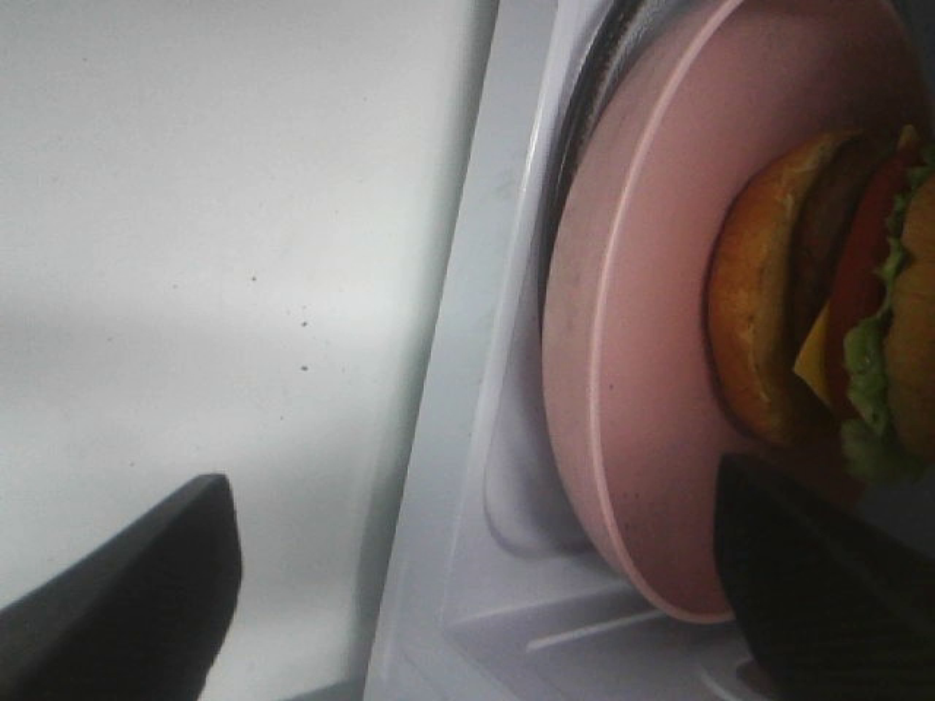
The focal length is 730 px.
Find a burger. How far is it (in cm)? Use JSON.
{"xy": [823, 278], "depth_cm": 21.3}
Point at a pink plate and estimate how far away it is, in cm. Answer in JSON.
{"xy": [751, 76], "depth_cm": 23.4}
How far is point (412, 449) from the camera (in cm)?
22.8
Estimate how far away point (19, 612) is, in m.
0.071
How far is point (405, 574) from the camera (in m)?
0.225
